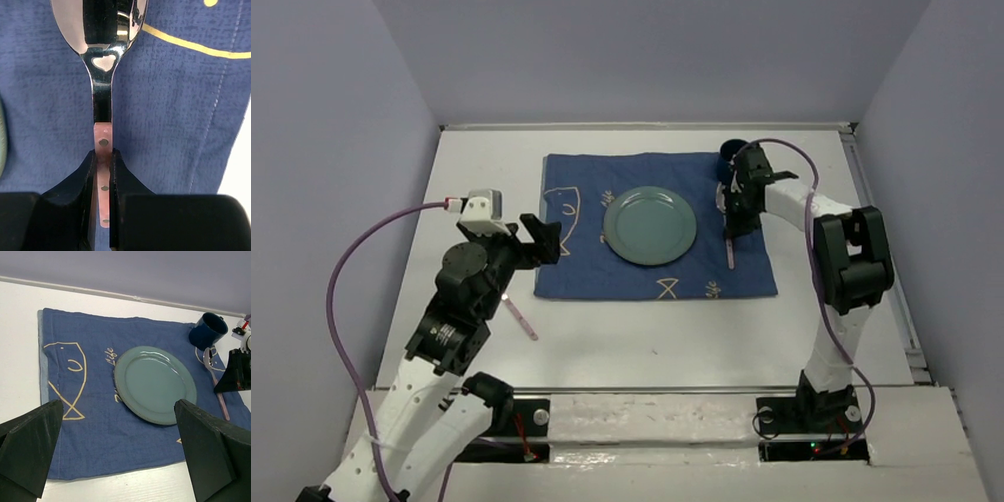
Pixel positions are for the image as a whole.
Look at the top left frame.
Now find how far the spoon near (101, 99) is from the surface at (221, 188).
0.122 metres
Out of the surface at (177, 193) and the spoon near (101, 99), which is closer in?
the spoon near (101, 99)
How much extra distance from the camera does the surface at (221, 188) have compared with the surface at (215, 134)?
0.025 metres
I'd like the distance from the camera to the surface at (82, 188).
0.079 metres
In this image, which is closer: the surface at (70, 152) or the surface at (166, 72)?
the surface at (166, 72)
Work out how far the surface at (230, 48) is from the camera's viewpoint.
0.118 metres
